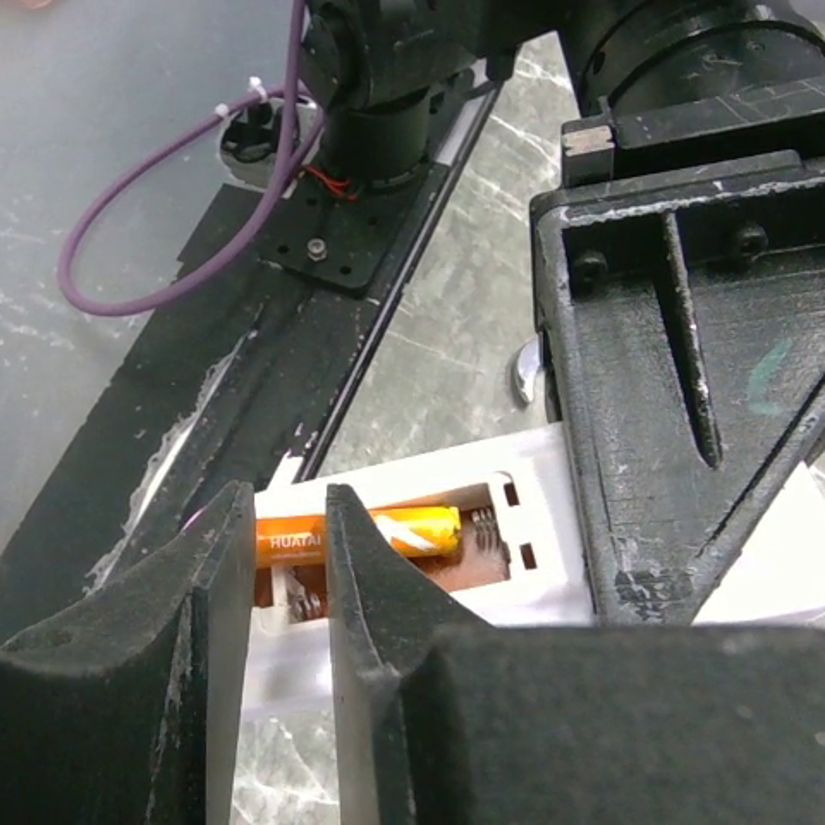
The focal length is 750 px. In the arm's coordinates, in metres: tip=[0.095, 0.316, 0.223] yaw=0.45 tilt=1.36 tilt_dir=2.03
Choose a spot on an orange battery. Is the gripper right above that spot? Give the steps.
Orange battery: pixel (421, 528)
Spot straight below the gripper: (289, 513)
Error right in the picture ≈ 0.027 m
Error up in the picture ≈ -0.004 m
Picture right, in the arm's axes = (cos(yaw), sin(yaw)) = (cos(0.45), sin(0.45)) = (0.900, 0.435)
Picture up, in the arm's axes = (-sin(yaw), cos(yaw)) = (-0.435, 0.900)
Move = error right · picture right + error up · picture up = 0.027 · (0.900, 0.435) + (-0.004) · (-0.435, 0.900) = (0.026, 0.008) m
New position = tip + move = (0.095, 0.316) + (0.026, 0.008) = (0.121, 0.324) m
Distance to move = √(0.026² + 0.008²) = 0.027 m
Lined up (within 0.02 m)? 0.027 ≥ 0.02, so no
